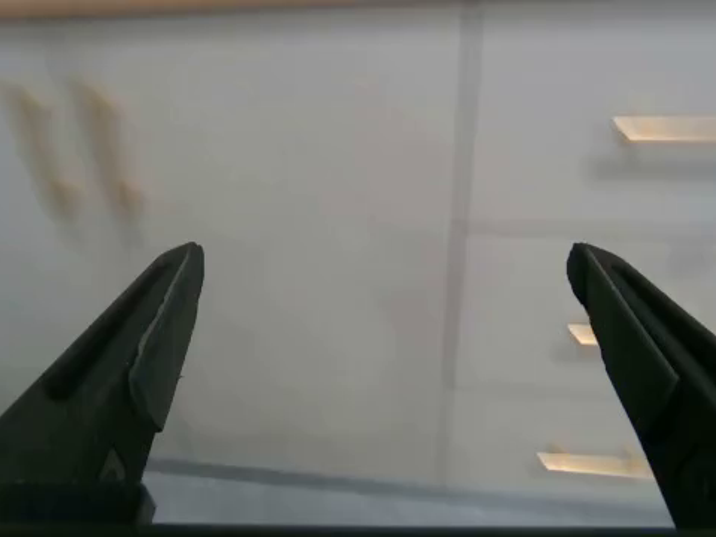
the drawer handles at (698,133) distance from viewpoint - 0.464 m
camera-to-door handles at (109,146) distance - 0.519 m
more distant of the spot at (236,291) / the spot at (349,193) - the spot at (236,291)
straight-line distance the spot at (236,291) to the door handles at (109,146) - 0.222 m
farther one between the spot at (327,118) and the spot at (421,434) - the spot at (421,434)
